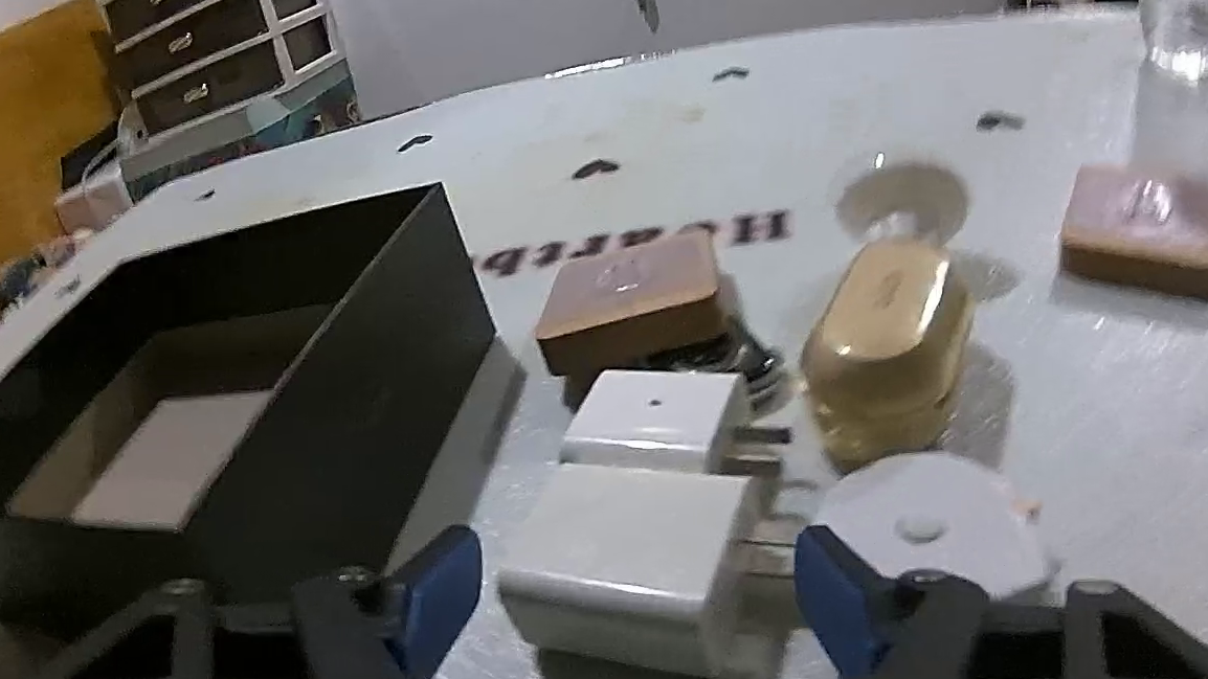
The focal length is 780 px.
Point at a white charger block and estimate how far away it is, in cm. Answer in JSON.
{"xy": [623, 568], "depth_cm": 16.1}
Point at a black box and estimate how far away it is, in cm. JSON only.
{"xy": [350, 313], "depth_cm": 20.9}
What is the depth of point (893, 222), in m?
0.260
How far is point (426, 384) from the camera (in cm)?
25.0
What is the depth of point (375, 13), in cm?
120.0
